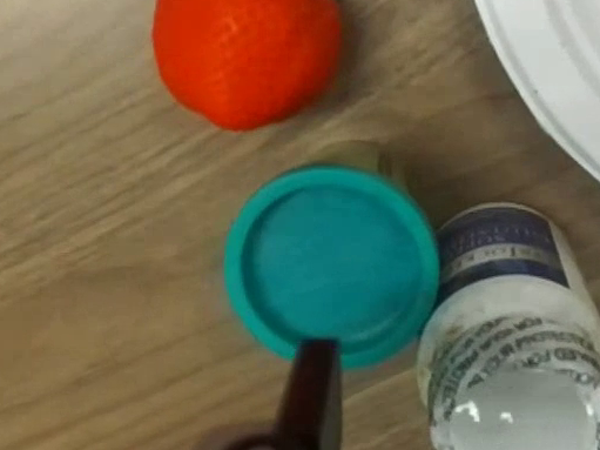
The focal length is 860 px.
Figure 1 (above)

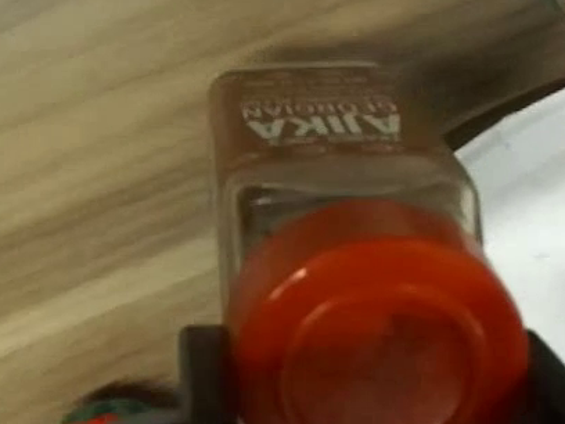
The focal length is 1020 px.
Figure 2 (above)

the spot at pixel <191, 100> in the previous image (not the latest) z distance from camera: 21 centimetres
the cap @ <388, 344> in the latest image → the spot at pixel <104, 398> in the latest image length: 18 centimetres
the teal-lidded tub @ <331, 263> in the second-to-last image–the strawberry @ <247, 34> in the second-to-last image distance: 6 centimetres
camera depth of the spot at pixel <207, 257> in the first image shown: 27 centimetres
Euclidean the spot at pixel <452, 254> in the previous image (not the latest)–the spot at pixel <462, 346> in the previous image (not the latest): 4 centimetres
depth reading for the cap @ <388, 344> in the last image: 15 centimetres
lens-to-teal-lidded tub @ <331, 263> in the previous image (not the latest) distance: 21 centimetres
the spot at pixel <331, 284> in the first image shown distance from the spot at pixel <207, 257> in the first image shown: 7 centimetres
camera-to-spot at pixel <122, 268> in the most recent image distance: 29 centimetres
